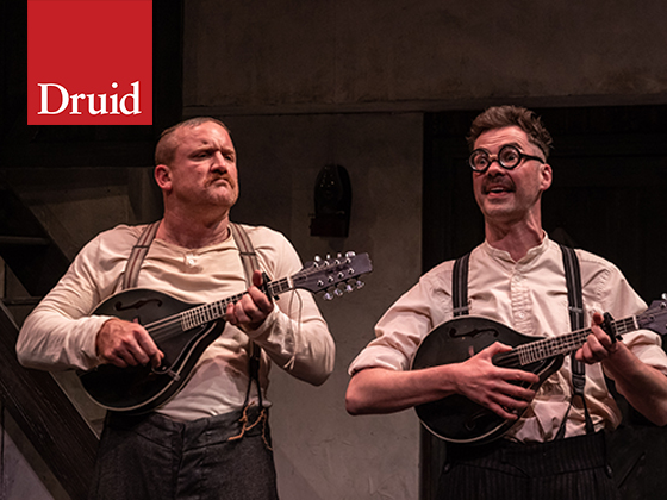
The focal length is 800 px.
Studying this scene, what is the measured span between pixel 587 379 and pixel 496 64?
215 centimetres

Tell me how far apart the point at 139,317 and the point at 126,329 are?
0.38ft

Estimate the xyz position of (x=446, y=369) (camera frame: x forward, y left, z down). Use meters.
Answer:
(2.06, -0.29, 0.31)

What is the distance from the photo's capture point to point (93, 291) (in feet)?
8.42

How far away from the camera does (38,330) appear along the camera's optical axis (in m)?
2.44

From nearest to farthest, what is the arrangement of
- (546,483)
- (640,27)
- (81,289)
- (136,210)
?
1. (546,483)
2. (81,289)
3. (640,27)
4. (136,210)

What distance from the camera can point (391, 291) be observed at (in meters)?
4.26

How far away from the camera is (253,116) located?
14.6 feet

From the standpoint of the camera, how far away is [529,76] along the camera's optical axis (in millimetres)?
3800

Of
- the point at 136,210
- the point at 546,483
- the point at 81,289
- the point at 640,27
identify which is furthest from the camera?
the point at 136,210

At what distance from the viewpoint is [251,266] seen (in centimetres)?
250

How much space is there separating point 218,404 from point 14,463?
292 cm

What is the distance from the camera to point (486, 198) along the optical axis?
7.31ft

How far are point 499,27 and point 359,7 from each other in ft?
2.32

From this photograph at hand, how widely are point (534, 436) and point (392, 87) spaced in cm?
230

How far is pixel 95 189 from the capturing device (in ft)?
15.6

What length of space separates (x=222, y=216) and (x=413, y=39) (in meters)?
1.80

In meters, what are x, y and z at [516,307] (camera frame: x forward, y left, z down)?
(2.18, -0.50, 0.16)

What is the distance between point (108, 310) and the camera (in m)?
2.48

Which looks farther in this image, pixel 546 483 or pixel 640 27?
pixel 640 27

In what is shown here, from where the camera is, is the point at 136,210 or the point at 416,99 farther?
the point at 136,210

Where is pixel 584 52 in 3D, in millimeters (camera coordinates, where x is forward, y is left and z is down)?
(3749, -1183, -930)

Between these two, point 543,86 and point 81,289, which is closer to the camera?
point 81,289
